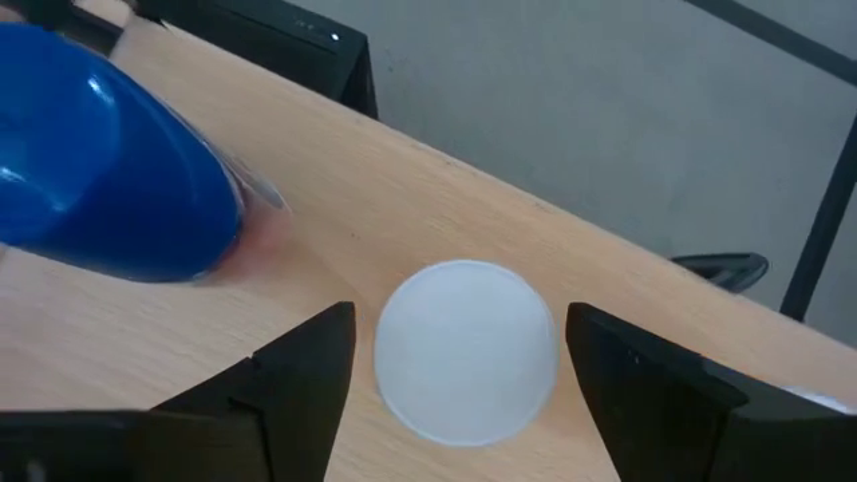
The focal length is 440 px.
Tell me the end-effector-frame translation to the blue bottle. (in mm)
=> 69 mm to the left; 33 mm up; 15 mm back
